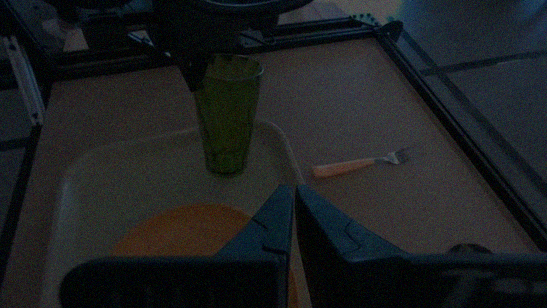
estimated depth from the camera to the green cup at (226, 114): 350mm
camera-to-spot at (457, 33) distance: 2551mm
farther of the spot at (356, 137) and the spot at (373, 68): the spot at (373, 68)
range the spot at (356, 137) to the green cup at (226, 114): 291mm
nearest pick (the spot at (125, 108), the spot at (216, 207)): the spot at (216, 207)
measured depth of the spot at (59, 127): 536mm
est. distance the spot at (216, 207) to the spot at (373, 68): 504mm
